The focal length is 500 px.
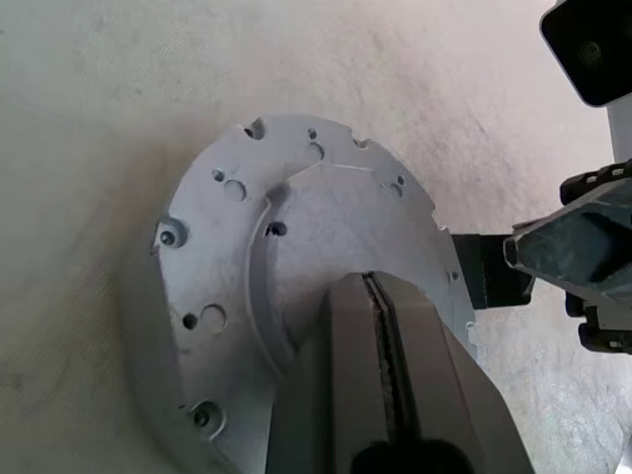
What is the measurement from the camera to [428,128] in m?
0.239

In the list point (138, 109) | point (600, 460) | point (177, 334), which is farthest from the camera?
point (600, 460)

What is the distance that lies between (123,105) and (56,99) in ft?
0.055

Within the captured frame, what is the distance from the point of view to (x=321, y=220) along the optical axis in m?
0.114

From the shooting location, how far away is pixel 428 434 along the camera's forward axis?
0.191 ft

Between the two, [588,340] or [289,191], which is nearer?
[289,191]

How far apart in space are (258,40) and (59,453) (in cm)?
14.1

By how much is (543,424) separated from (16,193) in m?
0.218

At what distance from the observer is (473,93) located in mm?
285

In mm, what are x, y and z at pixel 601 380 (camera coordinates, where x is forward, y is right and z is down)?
(261, 153, 78)

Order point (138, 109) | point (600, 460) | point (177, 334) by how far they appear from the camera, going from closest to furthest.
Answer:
point (177, 334) < point (138, 109) < point (600, 460)

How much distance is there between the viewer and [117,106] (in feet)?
0.421

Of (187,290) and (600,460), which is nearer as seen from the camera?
(187,290)

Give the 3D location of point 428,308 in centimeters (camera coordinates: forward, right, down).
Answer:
(7.9, 1.8, 1.2)

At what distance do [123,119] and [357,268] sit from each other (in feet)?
0.238

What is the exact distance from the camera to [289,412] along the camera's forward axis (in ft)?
0.207

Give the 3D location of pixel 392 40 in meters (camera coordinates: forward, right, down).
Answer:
(0.238, 0.037, -0.095)

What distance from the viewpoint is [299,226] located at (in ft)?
0.360

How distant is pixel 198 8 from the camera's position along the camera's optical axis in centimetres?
16.0

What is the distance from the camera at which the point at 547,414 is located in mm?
218

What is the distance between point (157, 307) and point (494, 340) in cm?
16.1

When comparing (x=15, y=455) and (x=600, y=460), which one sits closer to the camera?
(x=15, y=455)

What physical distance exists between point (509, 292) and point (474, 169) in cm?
9.8
